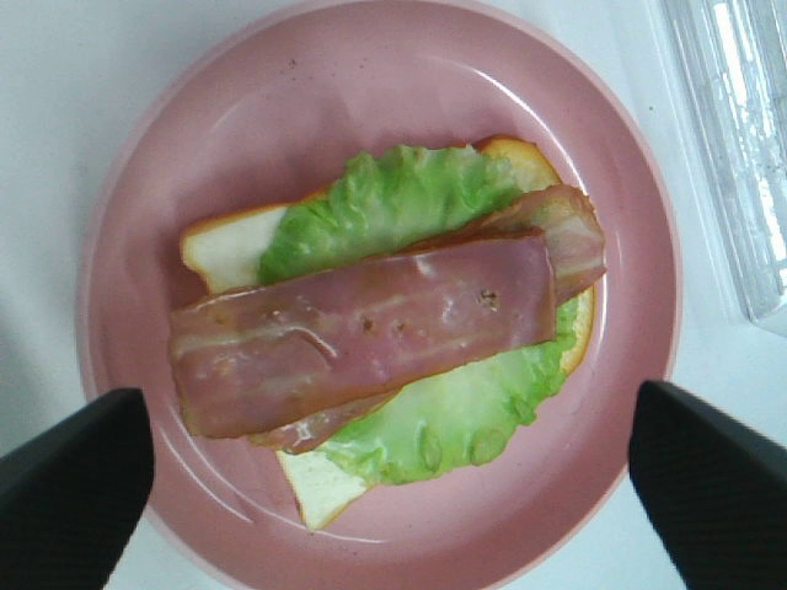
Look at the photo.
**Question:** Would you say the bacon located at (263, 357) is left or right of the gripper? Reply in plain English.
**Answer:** With the gripper as reference, the bacon located at (263, 357) sits to the left.

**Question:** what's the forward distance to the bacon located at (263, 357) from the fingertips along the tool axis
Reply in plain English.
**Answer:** Moving straight along its axis, the tool tip reaches the level of the bacon located at (263, 357) after 0.060 m.

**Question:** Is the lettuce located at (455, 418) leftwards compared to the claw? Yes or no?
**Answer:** No.

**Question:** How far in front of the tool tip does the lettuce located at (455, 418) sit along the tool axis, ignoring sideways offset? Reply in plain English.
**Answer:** Projected onto the approach axis, the distance from the fingertips to the lettuce located at (455, 418) comes to 0.077 m.

